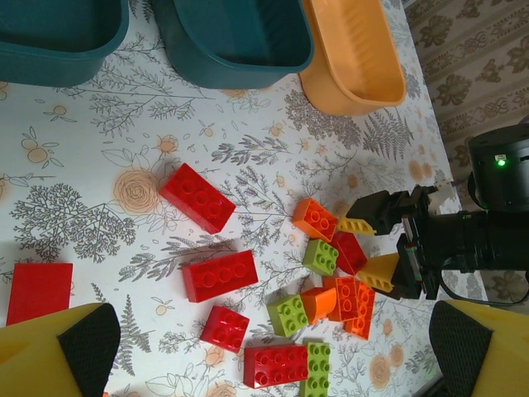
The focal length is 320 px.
Prompt: Which way should the end effector shift to line up with the red brick, left or right?
Response: right

Prompt: Depth of the red brick from the viewer in cm?
Response: approx. 38.6 centimetres

